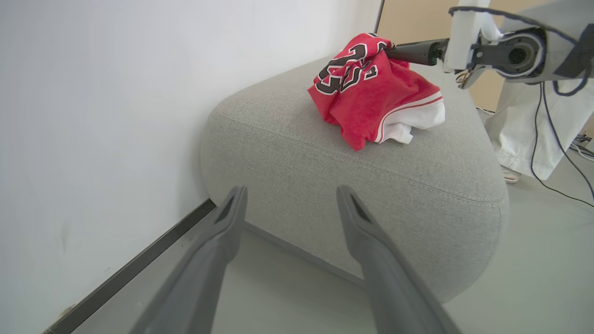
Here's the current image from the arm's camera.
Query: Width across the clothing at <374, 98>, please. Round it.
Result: Around 16 cm across.
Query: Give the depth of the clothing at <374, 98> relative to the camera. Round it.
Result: Somewhere near 30 cm.
